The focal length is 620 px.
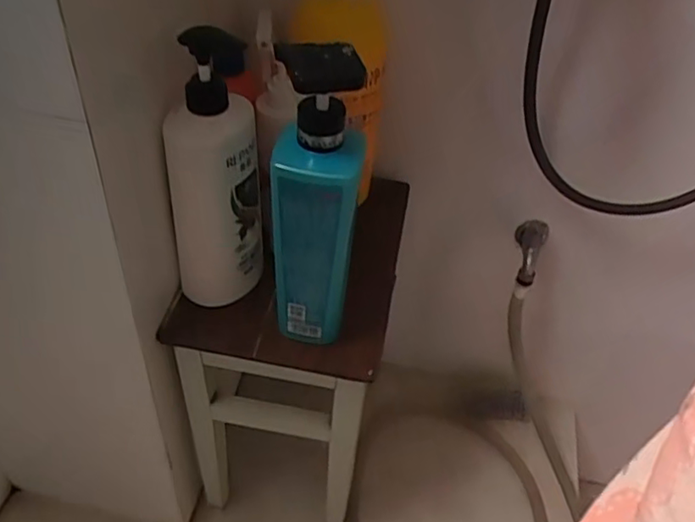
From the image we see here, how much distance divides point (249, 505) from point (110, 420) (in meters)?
0.248

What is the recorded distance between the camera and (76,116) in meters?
0.436

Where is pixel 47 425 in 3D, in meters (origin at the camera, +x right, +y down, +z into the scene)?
(-0.392, 0.216, 0.808)

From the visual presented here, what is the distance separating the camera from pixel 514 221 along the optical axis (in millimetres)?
841

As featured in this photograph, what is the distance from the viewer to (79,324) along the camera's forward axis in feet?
2.326

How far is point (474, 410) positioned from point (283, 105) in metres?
0.635

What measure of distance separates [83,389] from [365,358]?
397 millimetres

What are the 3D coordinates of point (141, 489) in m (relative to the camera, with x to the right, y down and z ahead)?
(-0.291, 0.323, 0.873)

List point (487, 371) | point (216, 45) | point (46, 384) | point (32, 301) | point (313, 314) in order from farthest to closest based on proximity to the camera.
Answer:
point (487, 371), point (46, 384), point (32, 301), point (313, 314), point (216, 45)

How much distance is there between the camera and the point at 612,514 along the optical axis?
0.311m

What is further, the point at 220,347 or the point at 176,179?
the point at 220,347

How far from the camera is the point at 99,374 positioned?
773 mm

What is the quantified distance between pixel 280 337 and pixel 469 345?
45.8cm

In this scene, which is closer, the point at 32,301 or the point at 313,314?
the point at 313,314

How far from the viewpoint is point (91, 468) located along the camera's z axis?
2.797ft

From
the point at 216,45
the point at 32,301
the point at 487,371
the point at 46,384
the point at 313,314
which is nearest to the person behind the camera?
the point at 216,45

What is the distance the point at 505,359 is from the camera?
3.308 feet

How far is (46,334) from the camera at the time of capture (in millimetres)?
718

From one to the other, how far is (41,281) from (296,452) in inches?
17.72

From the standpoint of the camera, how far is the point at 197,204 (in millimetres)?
556

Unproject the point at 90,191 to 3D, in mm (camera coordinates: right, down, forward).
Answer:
(-223, -61, 535)

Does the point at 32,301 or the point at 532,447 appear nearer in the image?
the point at 32,301

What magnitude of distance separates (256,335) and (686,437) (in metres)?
0.443
